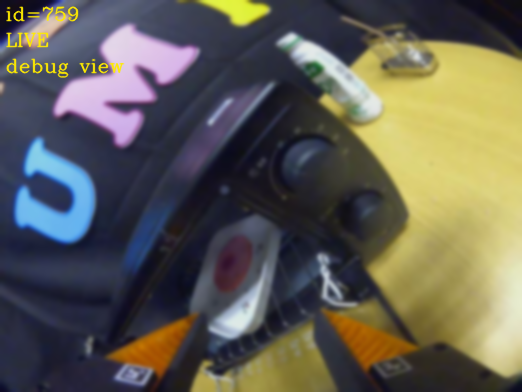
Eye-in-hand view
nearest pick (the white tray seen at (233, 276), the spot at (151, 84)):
white tray seen at (233, 276)
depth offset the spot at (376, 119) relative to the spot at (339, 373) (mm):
253
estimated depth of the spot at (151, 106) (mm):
533
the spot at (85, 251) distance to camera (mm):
572
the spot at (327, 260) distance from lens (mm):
171
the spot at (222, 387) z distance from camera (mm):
221
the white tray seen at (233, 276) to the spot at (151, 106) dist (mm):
558
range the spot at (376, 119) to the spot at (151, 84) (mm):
555
